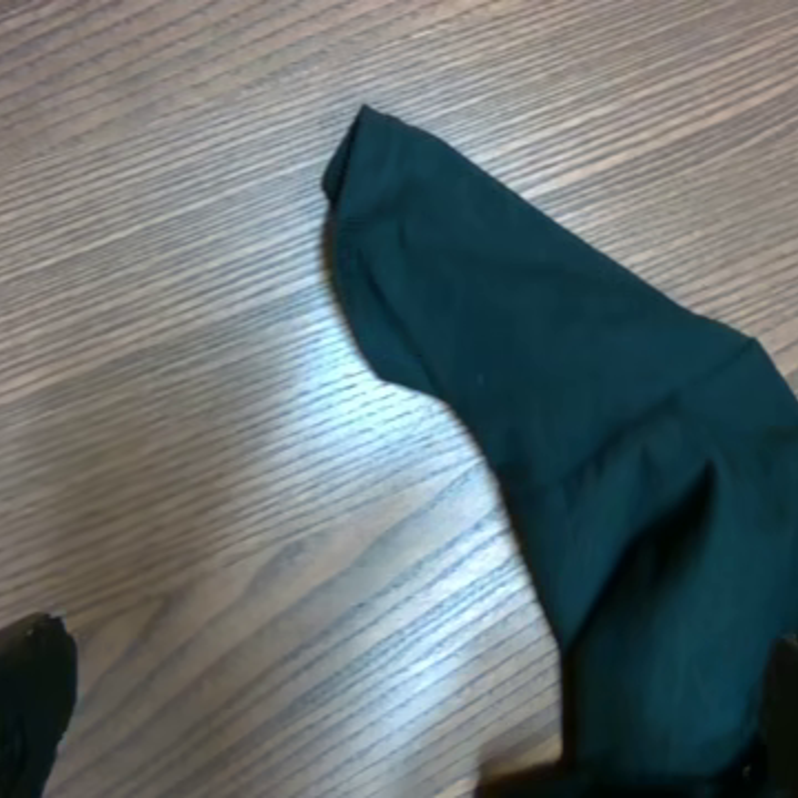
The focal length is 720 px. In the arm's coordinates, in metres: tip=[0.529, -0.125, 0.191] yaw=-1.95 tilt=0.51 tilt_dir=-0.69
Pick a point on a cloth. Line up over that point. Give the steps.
Cloth: pixel (683, 519)
Spot straight below the gripper: (336, 496)
Error right in the image ~ 0.131 m
Error up in the image ~ -0.007 m
Image right, in the arm's axes = (cos(yaw), sin(yaw)) = (cos(-1.95), sin(-1.95)) = (-0.370, -0.929)
Image up, in the arm's axes = (-sin(yaw), cos(yaw)) = (0.929, -0.370)
Move = error right * image right + error up * image up = 0.131 * (-0.370, -0.929) + (-0.007) * (0.929, -0.370) = (-0.055, -0.119) m
Target = tip + move = (0.529, -0.125) + (-0.055, -0.119) = (0.474, -0.244) m
Length of the move = sqrt((-0.055)**2 + (-0.119)**2) = 0.131 m
Lined up to begin with (within 0.02 m)? 0.131 >= 0.02, so no
